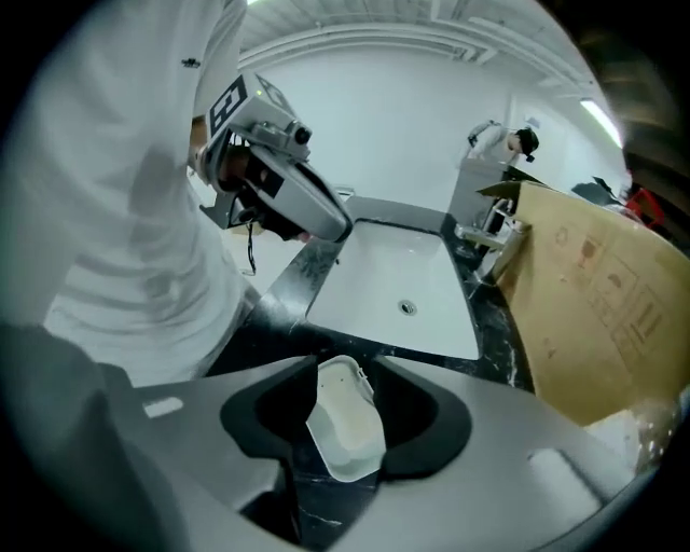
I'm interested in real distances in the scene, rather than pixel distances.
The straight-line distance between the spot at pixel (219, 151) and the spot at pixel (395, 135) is 85.7 in.
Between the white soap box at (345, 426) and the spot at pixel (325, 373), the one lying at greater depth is the spot at pixel (325, 373).
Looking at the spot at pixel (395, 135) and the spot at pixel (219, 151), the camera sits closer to the spot at pixel (219, 151).
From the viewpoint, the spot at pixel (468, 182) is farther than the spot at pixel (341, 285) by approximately 14.8 in.
